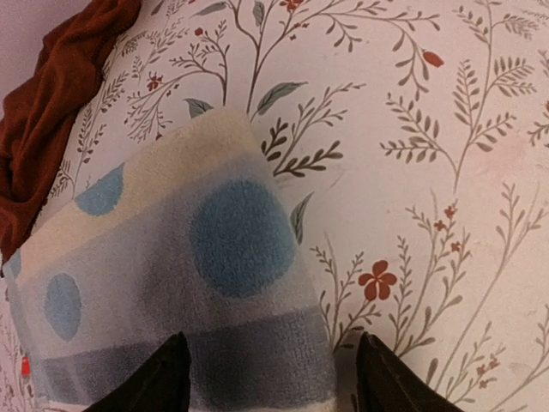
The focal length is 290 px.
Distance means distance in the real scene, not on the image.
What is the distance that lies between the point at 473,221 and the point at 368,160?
0.158ft

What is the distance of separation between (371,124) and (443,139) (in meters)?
0.031

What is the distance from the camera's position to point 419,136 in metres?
0.106

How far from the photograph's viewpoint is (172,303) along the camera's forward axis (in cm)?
11.4

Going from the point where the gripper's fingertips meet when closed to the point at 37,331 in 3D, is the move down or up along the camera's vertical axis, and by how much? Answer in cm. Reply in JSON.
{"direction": "down", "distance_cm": 4.3}

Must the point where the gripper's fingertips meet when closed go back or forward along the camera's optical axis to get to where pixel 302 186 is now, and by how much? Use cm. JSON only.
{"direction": "forward", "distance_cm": 2.7}

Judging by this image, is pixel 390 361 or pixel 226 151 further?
pixel 226 151

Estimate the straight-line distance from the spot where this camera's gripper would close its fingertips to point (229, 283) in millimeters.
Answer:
29

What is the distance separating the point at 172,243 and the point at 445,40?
0.520ft

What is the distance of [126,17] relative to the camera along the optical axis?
21.3cm

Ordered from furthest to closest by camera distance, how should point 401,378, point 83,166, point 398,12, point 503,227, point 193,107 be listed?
point 83,166 → point 193,107 → point 398,12 → point 503,227 → point 401,378

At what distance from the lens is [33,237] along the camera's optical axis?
160 mm

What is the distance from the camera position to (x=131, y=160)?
5.21 inches

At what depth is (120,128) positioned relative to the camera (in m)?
0.182

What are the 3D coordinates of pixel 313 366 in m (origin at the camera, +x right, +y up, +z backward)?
(0.014, -0.055, -0.086)

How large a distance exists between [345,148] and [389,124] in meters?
0.022

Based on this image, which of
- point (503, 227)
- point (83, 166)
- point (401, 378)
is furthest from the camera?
point (83, 166)

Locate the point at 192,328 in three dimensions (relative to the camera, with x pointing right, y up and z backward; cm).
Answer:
(-3.2, -5.1, -10.7)

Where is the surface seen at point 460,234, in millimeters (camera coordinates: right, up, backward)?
(69, -12, -92)

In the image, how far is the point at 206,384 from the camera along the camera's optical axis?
0.101m

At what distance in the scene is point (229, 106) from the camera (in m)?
0.146

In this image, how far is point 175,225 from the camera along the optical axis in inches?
4.73

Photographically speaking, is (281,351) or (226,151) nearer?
(281,351)

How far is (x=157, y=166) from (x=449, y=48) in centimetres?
14.9

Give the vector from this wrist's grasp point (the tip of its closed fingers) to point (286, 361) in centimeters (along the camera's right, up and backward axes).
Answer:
(0.5, -0.2, 0.5)

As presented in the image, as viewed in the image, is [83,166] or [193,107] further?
[83,166]
